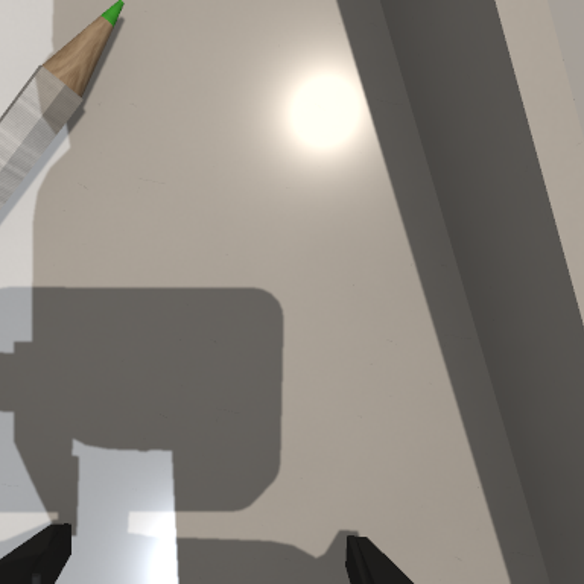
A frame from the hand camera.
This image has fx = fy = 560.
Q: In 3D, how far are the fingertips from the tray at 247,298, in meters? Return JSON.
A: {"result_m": 0.055}
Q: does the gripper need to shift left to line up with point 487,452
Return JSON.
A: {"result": false}
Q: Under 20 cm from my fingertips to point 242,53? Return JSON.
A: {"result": true}
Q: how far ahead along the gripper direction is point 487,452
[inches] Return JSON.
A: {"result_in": 0.2}
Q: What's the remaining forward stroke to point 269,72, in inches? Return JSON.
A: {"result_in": 0.2}
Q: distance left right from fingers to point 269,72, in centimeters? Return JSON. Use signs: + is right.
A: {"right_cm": 1.3}
